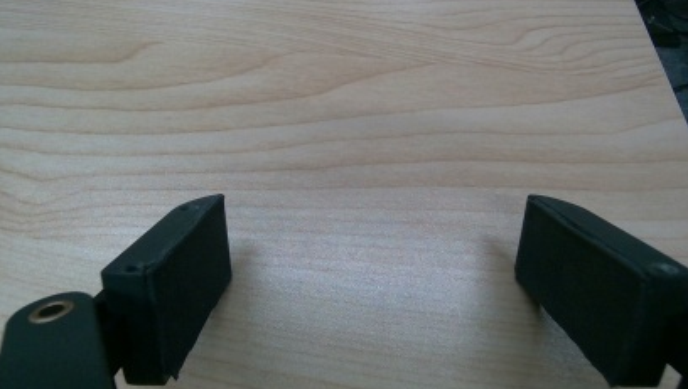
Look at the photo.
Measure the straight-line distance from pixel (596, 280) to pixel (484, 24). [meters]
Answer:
~0.123 meters.
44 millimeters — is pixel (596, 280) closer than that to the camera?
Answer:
No.
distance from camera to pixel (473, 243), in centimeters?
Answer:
~10.7 centimeters.
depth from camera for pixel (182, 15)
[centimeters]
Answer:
~15.5 centimeters.
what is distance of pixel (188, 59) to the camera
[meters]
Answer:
~0.142 meters.
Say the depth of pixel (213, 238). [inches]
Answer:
~3.2 inches.
